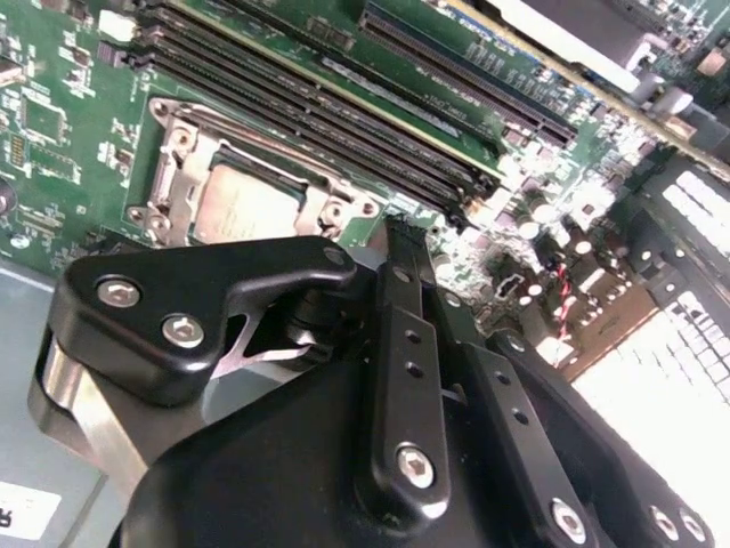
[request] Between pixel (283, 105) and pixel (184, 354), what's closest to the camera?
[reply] Pixel (184, 354).
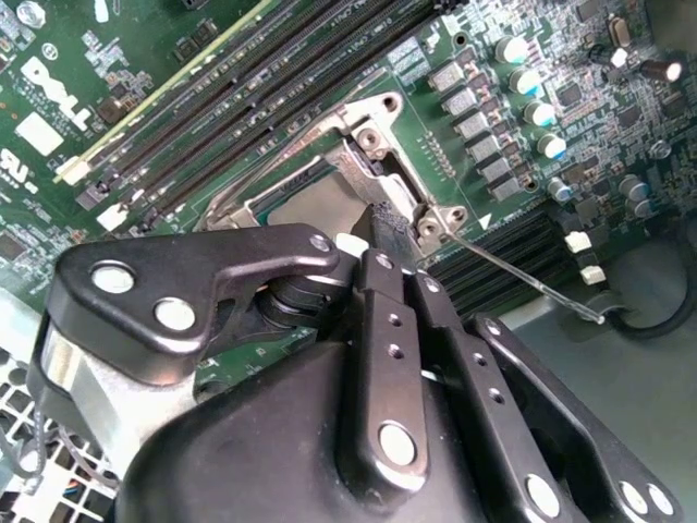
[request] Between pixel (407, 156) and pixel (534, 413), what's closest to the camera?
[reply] Pixel (534, 413).
